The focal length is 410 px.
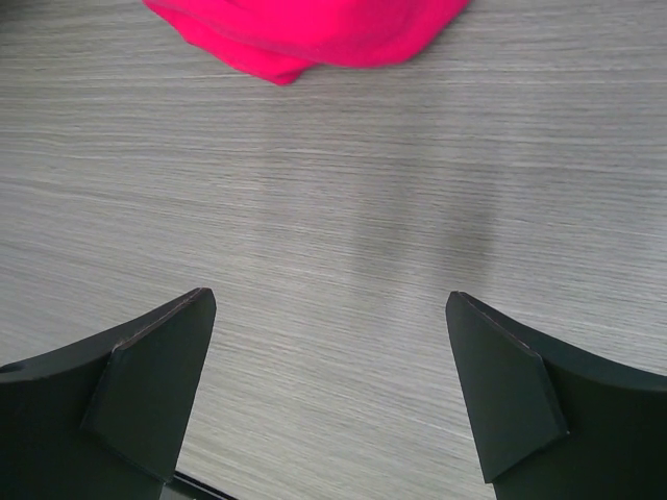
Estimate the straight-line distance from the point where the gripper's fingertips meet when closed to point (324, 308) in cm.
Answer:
13.8

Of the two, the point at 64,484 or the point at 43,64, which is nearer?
the point at 64,484

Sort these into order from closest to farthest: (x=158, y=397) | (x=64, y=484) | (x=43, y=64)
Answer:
(x=64, y=484) < (x=158, y=397) < (x=43, y=64)

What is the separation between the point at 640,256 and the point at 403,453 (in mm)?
185

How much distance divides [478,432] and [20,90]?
0.49 metres

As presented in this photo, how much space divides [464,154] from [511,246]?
61 millimetres

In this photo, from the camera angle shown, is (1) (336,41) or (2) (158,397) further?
(1) (336,41)

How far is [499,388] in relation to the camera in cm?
10.2

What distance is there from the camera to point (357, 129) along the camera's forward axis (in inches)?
10.49

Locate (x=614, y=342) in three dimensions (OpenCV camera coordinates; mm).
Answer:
(152, 51, 220)

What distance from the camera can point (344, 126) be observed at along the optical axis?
0.885 ft

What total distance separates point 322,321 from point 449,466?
0.12 meters

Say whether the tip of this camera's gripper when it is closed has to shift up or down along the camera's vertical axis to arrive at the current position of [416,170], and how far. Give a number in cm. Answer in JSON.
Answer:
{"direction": "up", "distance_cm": 6.7}

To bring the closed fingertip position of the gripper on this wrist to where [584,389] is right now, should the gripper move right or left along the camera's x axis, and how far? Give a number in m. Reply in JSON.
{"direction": "right", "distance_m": 0.044}

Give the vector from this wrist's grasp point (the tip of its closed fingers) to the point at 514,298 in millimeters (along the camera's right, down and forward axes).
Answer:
(108, 11, 89)

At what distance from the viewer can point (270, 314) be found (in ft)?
0.99

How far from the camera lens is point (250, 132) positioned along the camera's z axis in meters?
0.30

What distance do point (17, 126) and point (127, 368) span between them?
17.19 inches

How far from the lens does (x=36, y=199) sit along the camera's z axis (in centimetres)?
39.6

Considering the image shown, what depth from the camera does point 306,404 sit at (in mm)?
297

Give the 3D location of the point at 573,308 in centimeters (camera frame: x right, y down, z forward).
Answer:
(13.4, 3.3, 22.7)

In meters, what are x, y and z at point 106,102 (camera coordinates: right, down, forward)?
(-0.198, -0.127, 0.350)

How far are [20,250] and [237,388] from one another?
0.927ft

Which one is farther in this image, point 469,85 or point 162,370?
point 469,85

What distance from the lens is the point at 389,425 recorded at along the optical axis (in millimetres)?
274

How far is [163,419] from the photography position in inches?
4.20

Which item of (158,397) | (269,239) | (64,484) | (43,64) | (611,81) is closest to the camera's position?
(64,484)
